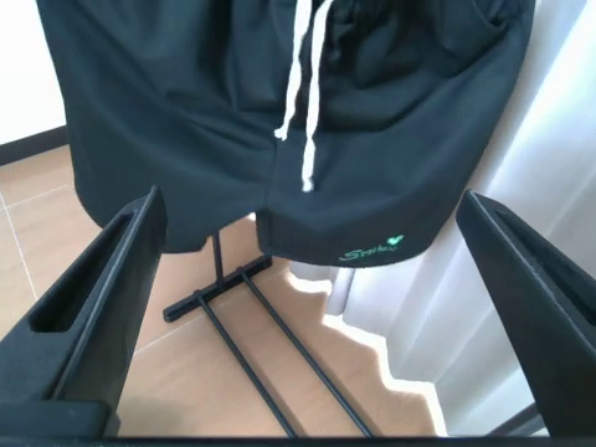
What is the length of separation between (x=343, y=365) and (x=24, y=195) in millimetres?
1265

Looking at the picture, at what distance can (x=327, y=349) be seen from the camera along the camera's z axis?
115.3 centimetres

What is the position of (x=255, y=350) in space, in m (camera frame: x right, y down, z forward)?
(-0.124, 0.365, 1.133)

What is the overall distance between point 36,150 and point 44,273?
62.9cm

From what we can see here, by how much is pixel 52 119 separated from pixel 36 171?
0.219m

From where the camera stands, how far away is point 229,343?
113.2 cm

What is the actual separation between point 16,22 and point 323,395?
1518 mm

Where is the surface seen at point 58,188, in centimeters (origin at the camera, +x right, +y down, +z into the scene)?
(-89.6, -13.3, 144.3)

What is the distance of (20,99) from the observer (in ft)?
4.620

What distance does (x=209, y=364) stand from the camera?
110.6 centimetres

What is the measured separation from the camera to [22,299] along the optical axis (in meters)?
1.130

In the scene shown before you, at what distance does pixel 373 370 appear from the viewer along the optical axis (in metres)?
1.124

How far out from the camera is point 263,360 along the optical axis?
1117 millimetres

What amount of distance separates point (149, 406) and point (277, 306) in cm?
44.8

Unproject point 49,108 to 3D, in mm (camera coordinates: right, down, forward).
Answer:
(-970, -447, 1495)

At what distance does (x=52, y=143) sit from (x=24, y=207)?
0.347m

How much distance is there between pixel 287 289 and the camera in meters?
1.271

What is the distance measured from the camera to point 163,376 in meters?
1.072
